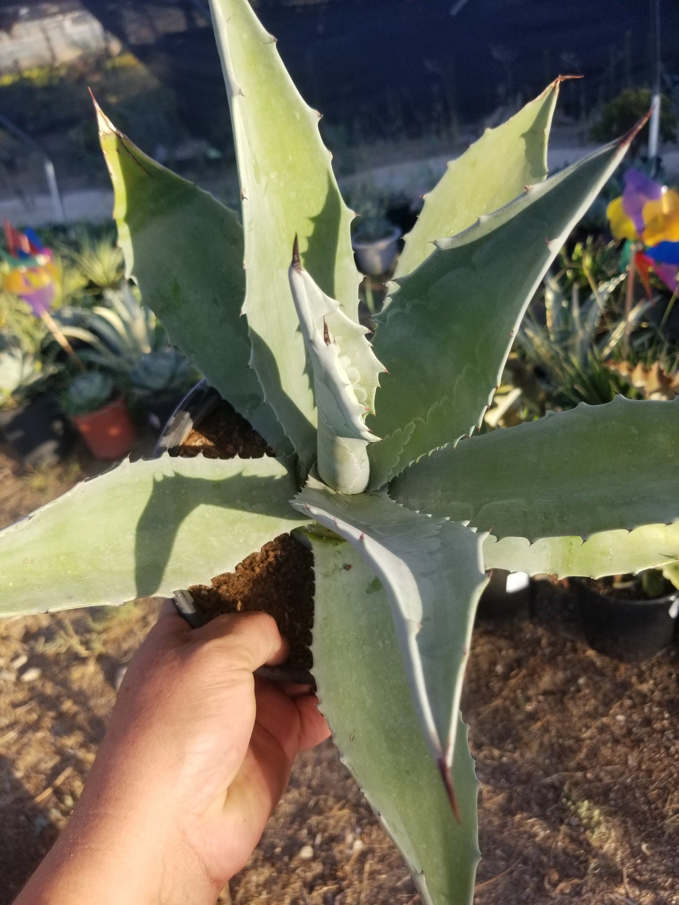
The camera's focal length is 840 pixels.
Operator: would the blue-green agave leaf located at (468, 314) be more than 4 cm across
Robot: yes
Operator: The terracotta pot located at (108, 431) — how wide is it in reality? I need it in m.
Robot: My estimate is 0.108 m.
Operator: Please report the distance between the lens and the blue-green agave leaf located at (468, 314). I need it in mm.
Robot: I'd estimate 560 mm.
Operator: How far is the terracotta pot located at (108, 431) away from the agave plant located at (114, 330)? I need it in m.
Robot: Around 0.192 m.
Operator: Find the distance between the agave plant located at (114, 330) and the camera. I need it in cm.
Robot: It's 146.4 cm away.
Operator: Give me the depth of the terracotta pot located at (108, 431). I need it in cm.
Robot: 138.9 cm or so.
